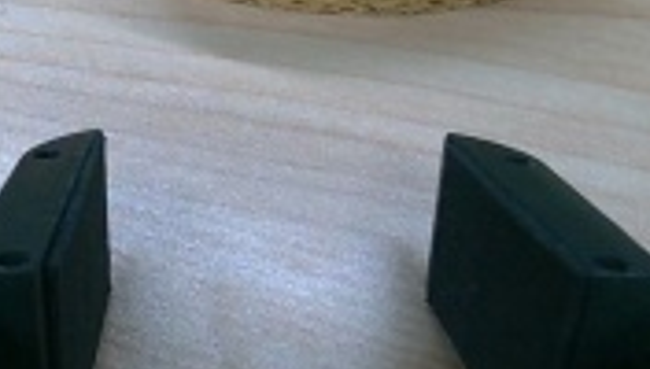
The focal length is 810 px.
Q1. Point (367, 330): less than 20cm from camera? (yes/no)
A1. Yes.

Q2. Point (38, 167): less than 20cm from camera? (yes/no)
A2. Yes.

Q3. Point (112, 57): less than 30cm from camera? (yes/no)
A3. Yes.

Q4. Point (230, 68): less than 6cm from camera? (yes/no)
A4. No.

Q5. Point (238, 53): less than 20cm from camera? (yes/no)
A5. Yes.

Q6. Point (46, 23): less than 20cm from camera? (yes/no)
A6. Yes.

